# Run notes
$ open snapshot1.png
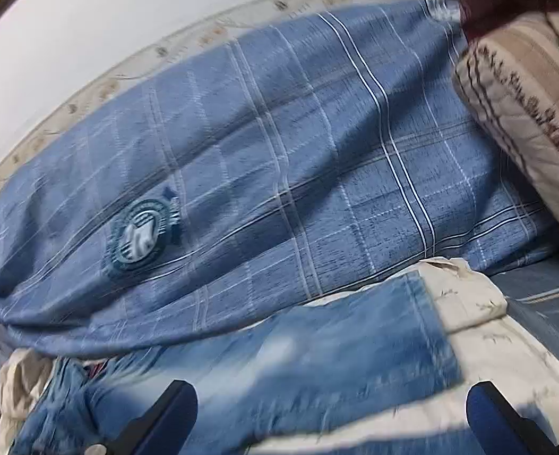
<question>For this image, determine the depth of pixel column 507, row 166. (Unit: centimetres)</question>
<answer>From the viewpoint of this photo, pixel column 507, row 166 is 34.7 centimeters away.</answer>
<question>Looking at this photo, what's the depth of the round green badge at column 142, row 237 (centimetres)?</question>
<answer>The range from the camera to the round green badge at column 142, row 237 is 45.9 centimeters.</answer>
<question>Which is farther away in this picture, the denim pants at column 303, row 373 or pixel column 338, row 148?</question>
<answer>When the denim pants at column 303, row 373 and pixel column 338, row 148 are compared by camera distance, the farther is pixel column 338, row 148.</answer>
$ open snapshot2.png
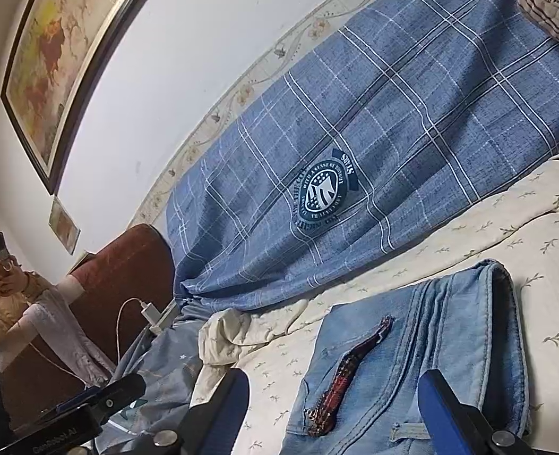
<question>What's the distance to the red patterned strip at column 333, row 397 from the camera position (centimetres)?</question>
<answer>From the viewpoint of this photo, the red patterned strip at column 333, row 397 is 22.8 centimeters away.</answer>
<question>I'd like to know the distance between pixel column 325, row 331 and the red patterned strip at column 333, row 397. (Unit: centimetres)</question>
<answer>The 3D distance between pixel column 325, row 331 and the red patterned strip at column 333, row 397 comes to 12.3 centimeters.</answer>
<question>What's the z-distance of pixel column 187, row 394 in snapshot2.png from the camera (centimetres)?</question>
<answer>The picture puts pixel column 187, row 394 in snapshot2.png at a depth of 58.8 centimeters.</answer>
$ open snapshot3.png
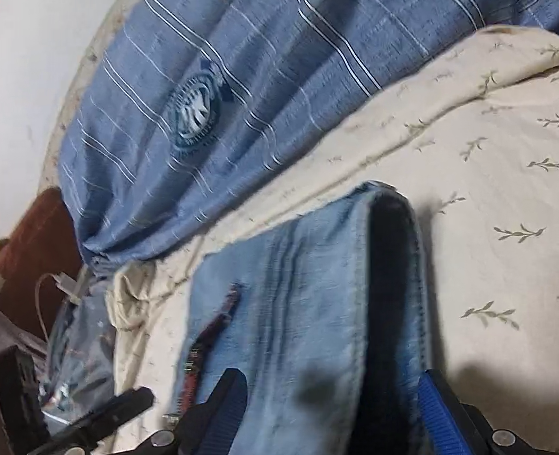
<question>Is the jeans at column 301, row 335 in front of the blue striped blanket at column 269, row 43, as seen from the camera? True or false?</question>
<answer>true</answer>
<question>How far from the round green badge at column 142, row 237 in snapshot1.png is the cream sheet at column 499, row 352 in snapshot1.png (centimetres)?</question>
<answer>Taking depth into account, the cream sheet at column 499, row 352 in snapshot1.png and the round green badge at column 142, row 237 in snapshot1.png are 47.2 centimeters apart.</answer>
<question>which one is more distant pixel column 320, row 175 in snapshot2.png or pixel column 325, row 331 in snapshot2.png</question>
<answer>Of the two, pixel column 320, row 175 in snapshot2.png and pixel column 325, row 331 in snapshot2.png, the farther is pixel column 320, row 175 in snapshot2.png.</answer>
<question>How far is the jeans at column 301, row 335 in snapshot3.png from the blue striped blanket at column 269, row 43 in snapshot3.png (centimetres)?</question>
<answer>The jeans at column 301, row 335 in snapshot3.png and the blue striped blanket at column 269, row 43 in snapshot3.png sit about 39.5 centimeters from each other.</answer>
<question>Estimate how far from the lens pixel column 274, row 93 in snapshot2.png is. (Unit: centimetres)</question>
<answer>Relative to the camera, pixel column 274, row 93 in snapshot2.png sits at a depth of 68.2 centimeters.</answer>
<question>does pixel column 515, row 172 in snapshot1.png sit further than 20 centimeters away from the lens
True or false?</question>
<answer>true</answer>
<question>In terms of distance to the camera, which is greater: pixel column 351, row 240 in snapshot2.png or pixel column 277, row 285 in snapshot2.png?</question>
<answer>In terms of distance to the camera, between pixel column 351, row 240 in snapshot2.png and pixel column 277, row 285 in snapshot2.png the larger belongs to pixel column 277, row 285 in snapshot2.png.</answer>
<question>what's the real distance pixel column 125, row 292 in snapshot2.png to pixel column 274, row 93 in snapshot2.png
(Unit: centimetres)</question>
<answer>Pixel column 125, row 292 in snapshot2.png and pixel column 274, row 93 in snapshot2.png sit about 87.6 centimeters from each other.</answer>
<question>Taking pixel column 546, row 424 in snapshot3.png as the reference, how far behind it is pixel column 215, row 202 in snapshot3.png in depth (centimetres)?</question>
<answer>With pixel column 546, row 424 in snapshot3.png set to zero depth, pixel column 215, row 202 in snapshot3.png sits at 42.3 centimeters.</answer>
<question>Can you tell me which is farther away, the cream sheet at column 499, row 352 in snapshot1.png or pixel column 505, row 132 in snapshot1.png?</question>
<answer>Between the cream sheet at column 499, row 352 in snapshot1.png and pixel column 505, row 132 in snapshot1.png, the object deeper in the scene is pixel column 505, row 132 in snapshot1.png.</answer>
